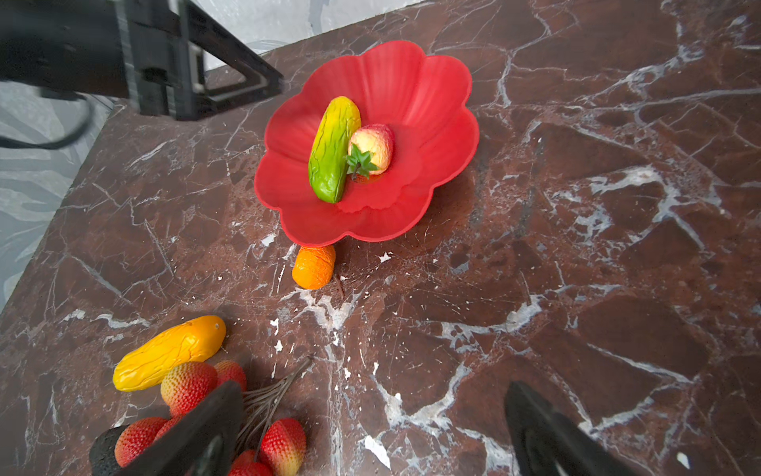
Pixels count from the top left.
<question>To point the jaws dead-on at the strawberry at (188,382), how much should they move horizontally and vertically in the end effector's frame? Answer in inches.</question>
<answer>It's 5.9in to the left and 4.4in down.</answer>
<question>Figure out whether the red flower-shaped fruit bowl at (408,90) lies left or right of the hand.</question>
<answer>I'm going with right.</answer>
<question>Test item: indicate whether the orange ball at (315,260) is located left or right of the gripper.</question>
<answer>Going by the photo, left.</answer>
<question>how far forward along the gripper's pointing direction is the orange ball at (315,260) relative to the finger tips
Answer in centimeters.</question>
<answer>16.1cm ahead.</answer>
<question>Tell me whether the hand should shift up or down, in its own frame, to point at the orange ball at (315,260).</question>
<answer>It's down in the gripper's frame.</answer>
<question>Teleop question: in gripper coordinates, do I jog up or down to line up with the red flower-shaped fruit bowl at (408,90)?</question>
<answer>Move the gripper up.</answer>
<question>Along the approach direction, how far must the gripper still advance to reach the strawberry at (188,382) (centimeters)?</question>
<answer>Still 8.9cm.</answer>
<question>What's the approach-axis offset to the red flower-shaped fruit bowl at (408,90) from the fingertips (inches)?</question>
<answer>Roughly 12.1in.</answer>
